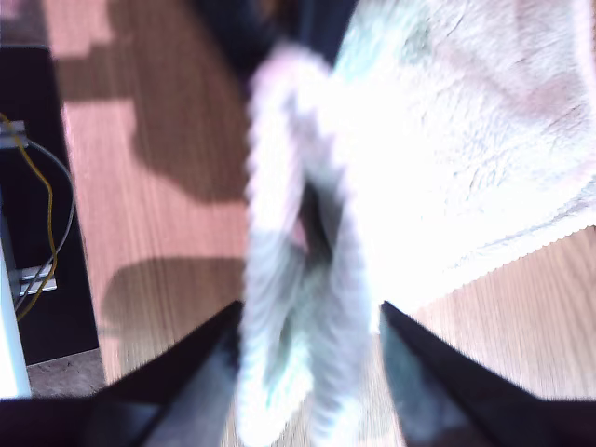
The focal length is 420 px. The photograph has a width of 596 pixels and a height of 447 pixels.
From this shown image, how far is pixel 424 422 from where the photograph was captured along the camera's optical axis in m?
0.095

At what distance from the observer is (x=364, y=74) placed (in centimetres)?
19.9

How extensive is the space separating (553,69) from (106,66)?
0.756 feet

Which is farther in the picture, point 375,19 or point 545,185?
point 545,185

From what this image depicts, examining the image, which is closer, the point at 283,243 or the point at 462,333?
the point at 283,243

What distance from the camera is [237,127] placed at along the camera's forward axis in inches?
7.33

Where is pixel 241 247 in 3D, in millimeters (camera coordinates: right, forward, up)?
(-28, 189, -10)

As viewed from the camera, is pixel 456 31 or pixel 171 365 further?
pixel 456 31

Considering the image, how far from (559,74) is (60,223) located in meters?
0.745

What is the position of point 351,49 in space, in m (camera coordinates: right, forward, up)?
(0.022, 0.195, 0.081)

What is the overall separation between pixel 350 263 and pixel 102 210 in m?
0.118

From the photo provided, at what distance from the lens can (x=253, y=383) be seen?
5.08 inches

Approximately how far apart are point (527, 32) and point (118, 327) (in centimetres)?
25.3

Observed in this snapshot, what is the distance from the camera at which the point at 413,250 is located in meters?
0.216

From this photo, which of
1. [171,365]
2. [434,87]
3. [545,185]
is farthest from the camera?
[545,185]

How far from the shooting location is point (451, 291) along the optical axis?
0.756ft

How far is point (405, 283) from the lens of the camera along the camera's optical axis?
0.713 ft

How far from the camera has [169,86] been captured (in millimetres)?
175

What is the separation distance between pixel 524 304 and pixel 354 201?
0.210 meters

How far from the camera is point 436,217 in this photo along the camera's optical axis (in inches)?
8.51

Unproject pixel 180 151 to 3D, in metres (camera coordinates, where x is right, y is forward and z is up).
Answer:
(-0.052, 0.178, 0.031)

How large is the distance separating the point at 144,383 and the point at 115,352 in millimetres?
102

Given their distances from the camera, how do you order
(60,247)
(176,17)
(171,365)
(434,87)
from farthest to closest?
1. (60,247)
2. (434,87)
3. (176,17)
4. (171,365)
